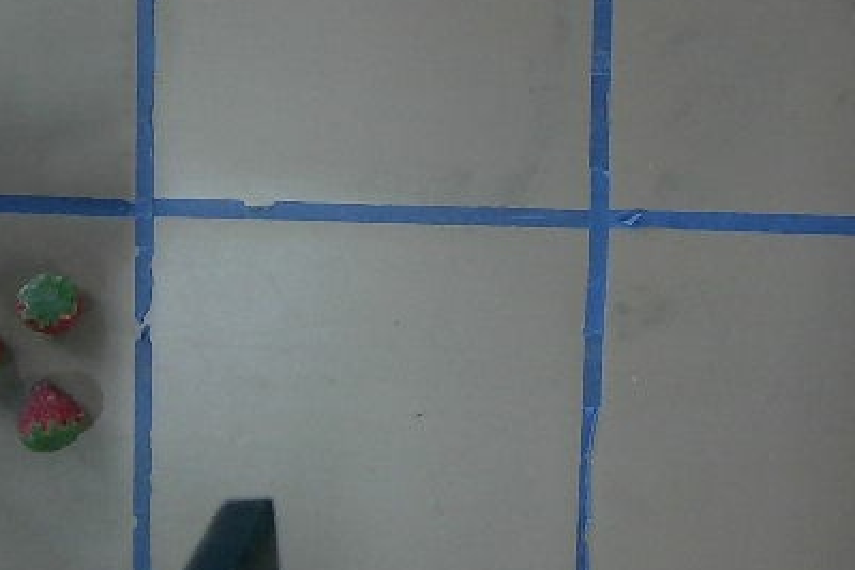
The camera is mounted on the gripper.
Input: State the distance between the gripper fingertips and the strawberry at (54, 418). (in cm) Round it. Spell it out.
Output: forty-four centimetres
